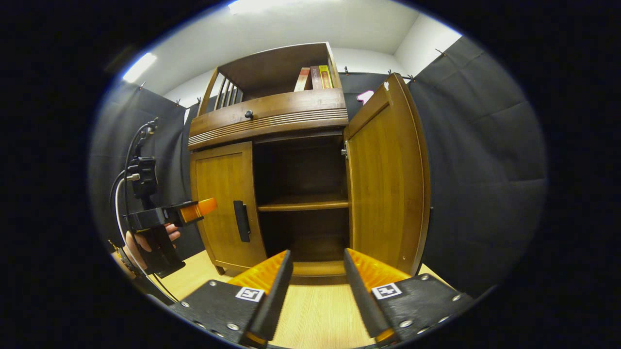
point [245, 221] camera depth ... 43.8 centimeters
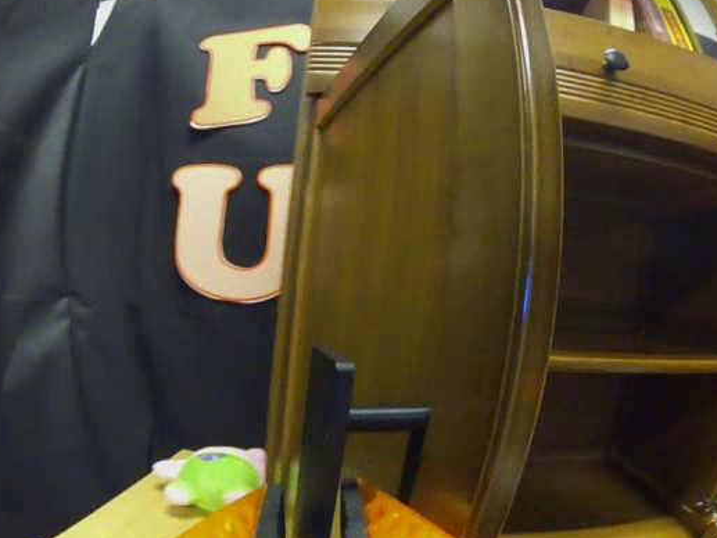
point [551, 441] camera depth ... 71.0 centimeters
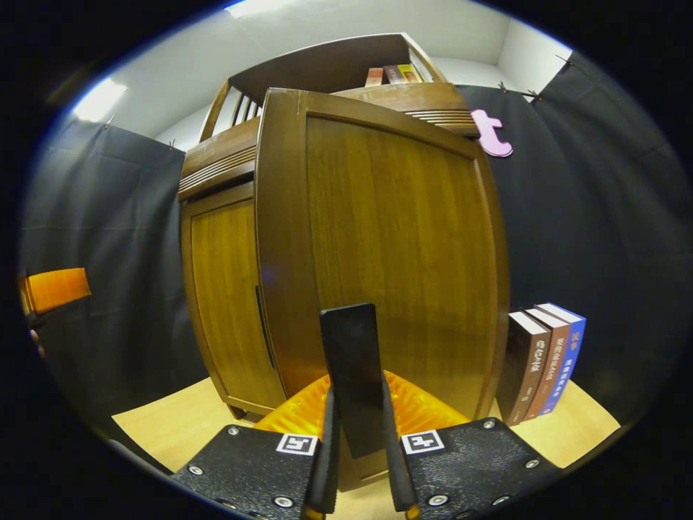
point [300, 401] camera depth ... 10.1 centimeters
